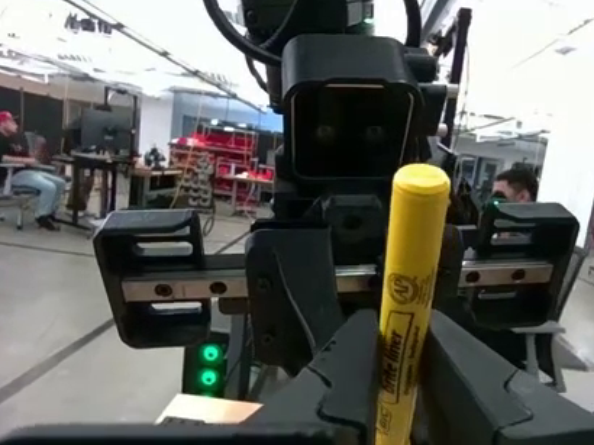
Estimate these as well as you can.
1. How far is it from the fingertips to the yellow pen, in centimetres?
1.7 centimeters
